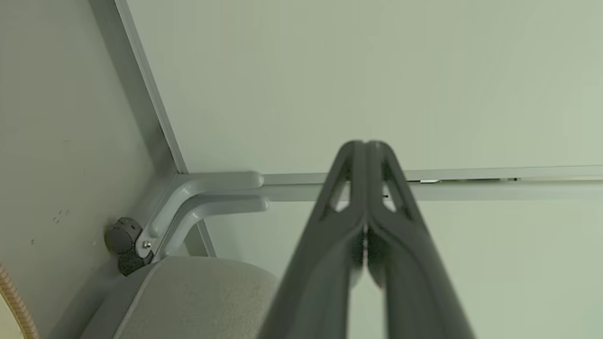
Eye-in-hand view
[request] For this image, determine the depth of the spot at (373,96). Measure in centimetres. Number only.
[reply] 78.8
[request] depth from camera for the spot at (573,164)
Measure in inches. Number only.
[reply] 32.1
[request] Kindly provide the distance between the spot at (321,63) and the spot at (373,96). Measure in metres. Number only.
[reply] 0.113
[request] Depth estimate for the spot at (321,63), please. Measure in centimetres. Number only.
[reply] 76.4
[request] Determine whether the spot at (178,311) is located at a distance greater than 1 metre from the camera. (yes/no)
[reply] No
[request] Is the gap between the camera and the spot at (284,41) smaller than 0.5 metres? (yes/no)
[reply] No
